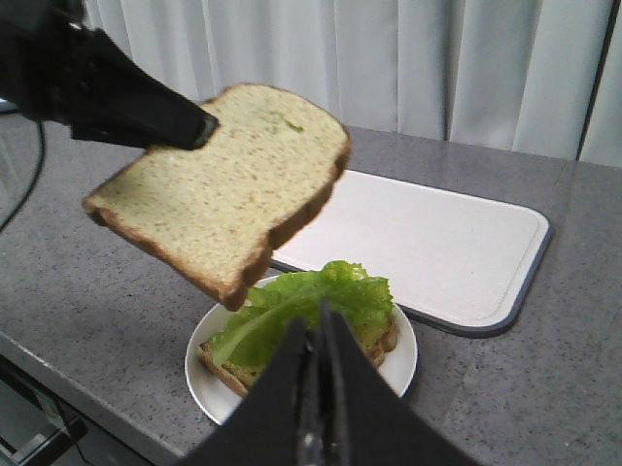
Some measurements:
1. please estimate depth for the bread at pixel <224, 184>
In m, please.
0.273 m
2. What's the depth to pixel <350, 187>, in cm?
65.4 cm
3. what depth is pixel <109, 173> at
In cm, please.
75.4 cm
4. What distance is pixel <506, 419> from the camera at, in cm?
34.1 cm
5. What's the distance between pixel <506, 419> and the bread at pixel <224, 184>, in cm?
25.7 cm
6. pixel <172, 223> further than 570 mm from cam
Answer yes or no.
no
